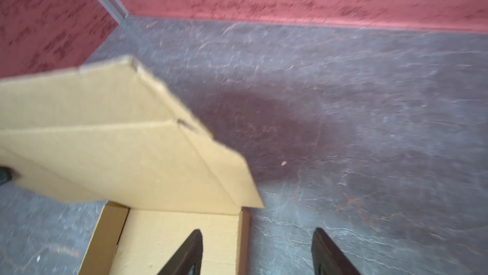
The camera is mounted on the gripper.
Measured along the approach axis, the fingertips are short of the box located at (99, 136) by 5 cm.
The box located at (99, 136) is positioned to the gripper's left.
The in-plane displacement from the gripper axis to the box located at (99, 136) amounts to 10 cm to the left and 3 cm up.
